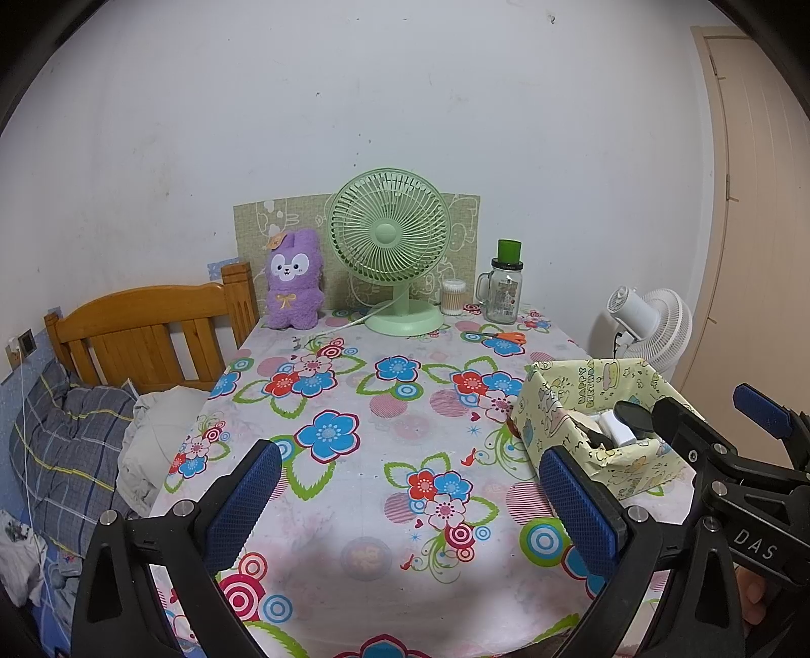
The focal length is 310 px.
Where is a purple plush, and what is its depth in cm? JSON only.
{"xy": [296, 261], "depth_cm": 62.5}
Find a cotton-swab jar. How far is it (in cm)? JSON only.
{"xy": [454, 289], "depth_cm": 70.4}
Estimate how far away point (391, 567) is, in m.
0.229
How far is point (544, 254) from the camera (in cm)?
76.8
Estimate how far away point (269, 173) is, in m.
0.581
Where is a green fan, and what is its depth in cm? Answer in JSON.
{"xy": [389, 220], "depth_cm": 48.0}
